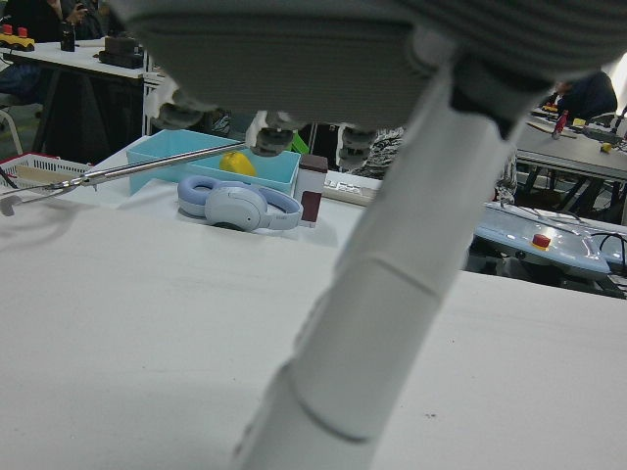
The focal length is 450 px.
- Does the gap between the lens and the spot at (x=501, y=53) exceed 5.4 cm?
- yes
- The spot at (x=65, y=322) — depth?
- roughly 44.2 cm
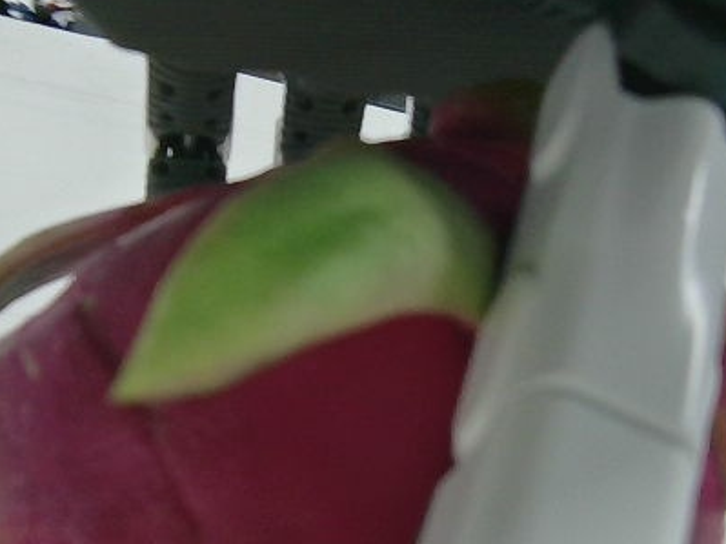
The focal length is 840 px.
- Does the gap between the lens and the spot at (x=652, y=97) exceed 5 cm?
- yes
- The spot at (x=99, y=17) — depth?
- roughly 9.5 cm
